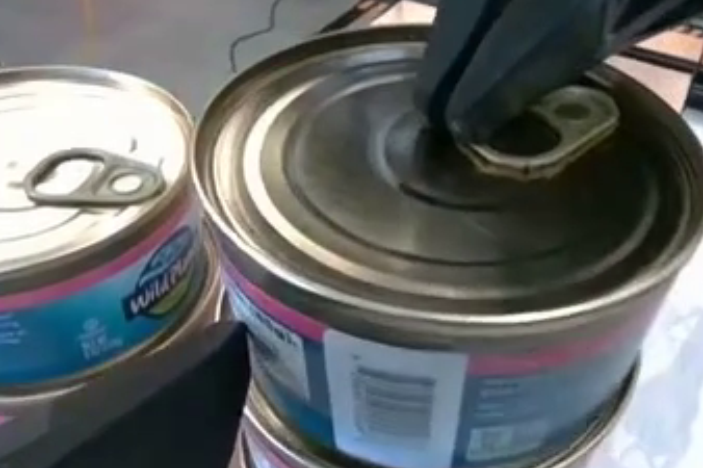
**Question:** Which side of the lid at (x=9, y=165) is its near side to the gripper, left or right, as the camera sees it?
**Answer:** right

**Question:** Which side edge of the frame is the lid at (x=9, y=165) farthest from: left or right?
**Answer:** right

